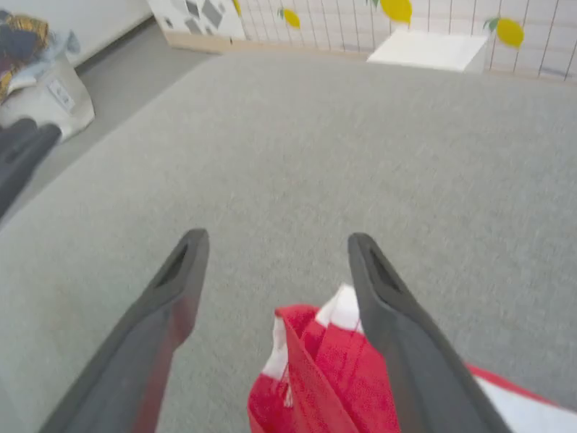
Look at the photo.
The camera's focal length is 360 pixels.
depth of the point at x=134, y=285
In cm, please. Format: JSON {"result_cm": 31}
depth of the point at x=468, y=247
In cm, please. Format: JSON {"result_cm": 25}
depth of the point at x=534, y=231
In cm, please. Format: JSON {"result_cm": 24}
